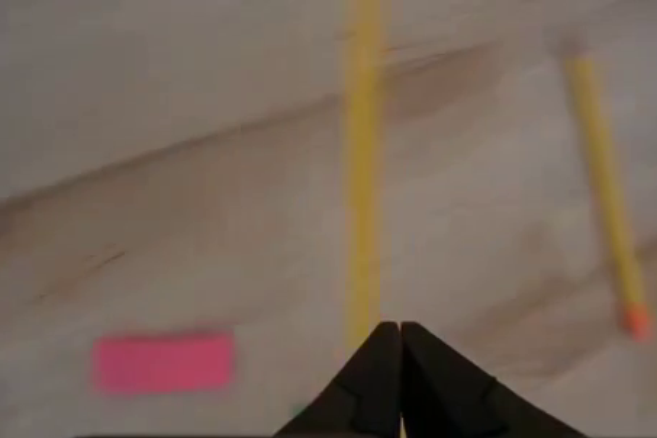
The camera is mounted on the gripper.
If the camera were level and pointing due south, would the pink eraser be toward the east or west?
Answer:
East.
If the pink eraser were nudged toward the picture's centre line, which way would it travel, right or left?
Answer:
Right.
